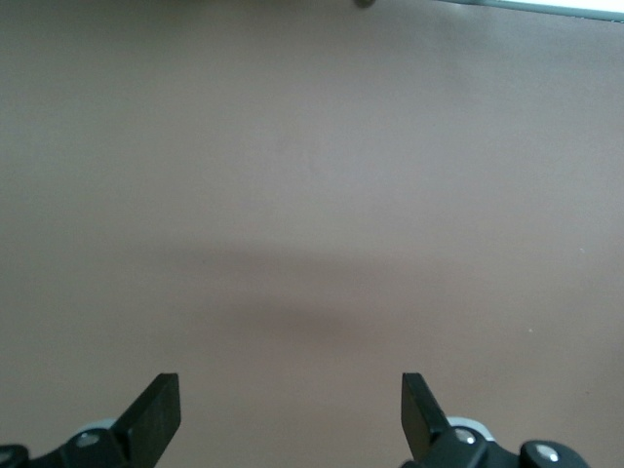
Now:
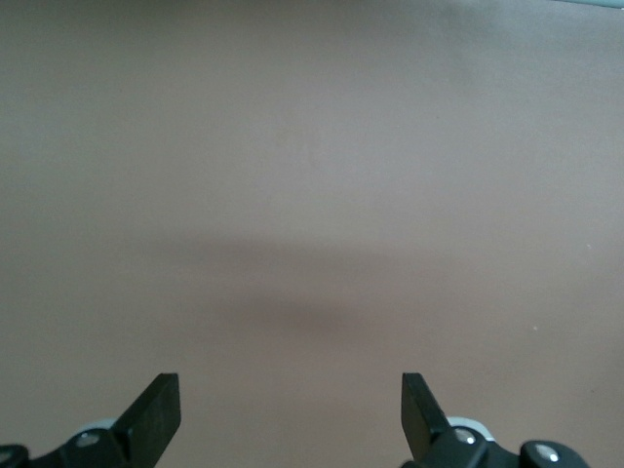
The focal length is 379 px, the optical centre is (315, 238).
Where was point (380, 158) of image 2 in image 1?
[378, 164]
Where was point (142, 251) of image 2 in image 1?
[146, 254]
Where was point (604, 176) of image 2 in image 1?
[596, 182]
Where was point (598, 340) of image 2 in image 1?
[593, 342]
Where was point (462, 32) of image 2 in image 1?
[457, 43]
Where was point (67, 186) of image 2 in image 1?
[74, 192]
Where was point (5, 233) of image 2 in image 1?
[12, 237]
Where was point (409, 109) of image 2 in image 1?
[407, 117]
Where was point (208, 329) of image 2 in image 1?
[210, 331]
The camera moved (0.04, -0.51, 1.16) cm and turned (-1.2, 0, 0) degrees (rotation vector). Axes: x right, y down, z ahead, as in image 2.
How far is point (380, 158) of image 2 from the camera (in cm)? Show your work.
In image 1: (378, 164)
Lens distortion: small
Corrected for the turn = (378, 164) rotated by (1.2, 0, 0) degrees = (378, 156)
Parallax in x = 378 - 380 = -2 px, too small to triangulate
Depth ≈ 47.2 cm
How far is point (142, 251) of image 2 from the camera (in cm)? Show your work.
In image 1: (146, 254)
Lens distortion: small
Corrected for the turn = (146, 254) rotated by (1.2, 0, 0) degrees = (146, 246)
Parallax in y = 246 - 251 = -5 px, too small to triangulate
Depth ≈ 48.8 cm
